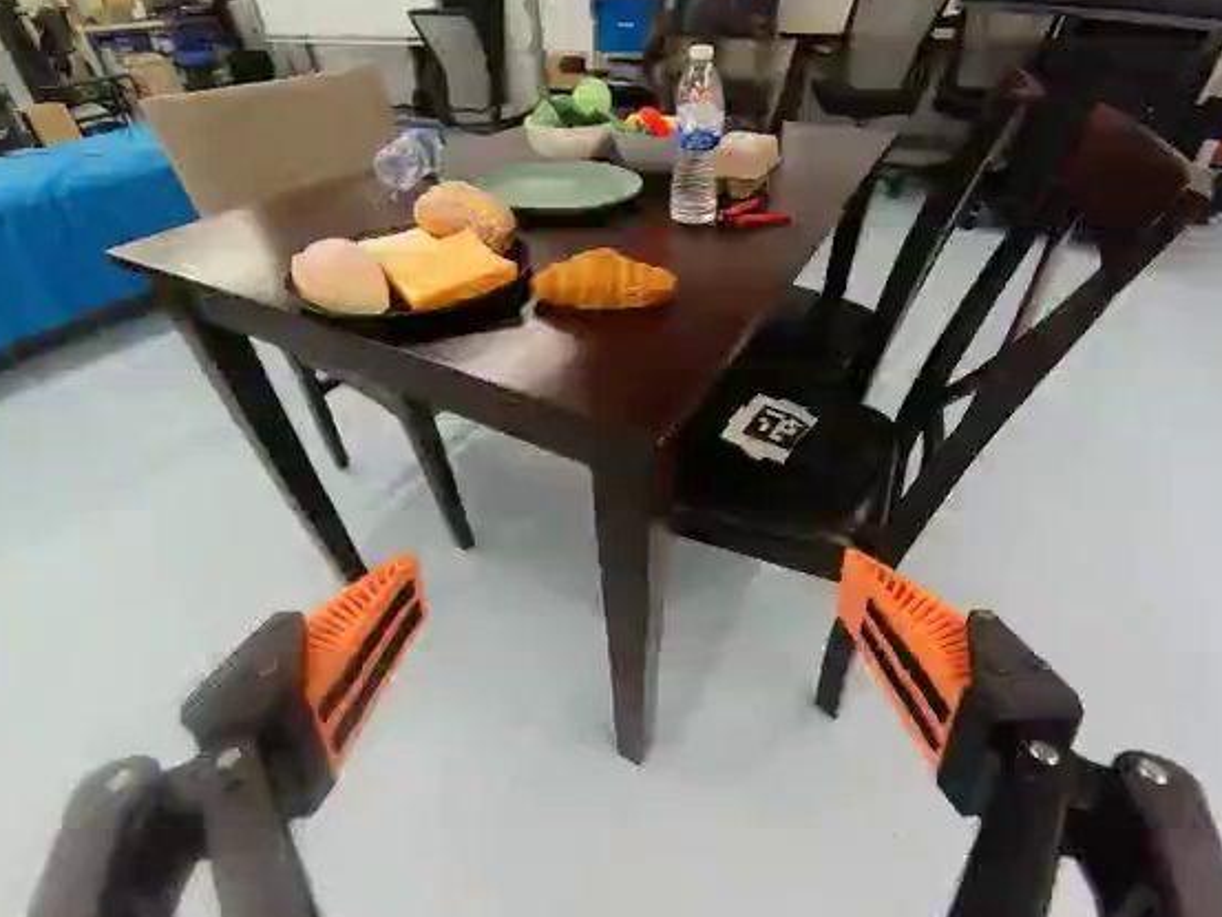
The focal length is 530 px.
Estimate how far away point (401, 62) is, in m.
4.533
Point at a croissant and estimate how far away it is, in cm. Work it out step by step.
Location: (606, 281)
Endpoints: (533, 279), (677, 279)
Size in the image = 677 - 533 = 144 px
True size ≈ 14.2 cm
Distance = focal length × true size / size in the image = 530 × 14.2 / 144 = 52.3 cm
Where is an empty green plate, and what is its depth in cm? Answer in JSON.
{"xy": [566, 188], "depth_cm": 83.3}
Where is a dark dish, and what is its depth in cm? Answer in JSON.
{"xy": [482, 314], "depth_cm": 51.5}
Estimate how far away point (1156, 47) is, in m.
2.124
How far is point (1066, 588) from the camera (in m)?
1.089
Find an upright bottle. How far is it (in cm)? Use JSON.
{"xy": [699, 135], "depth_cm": 63.8}
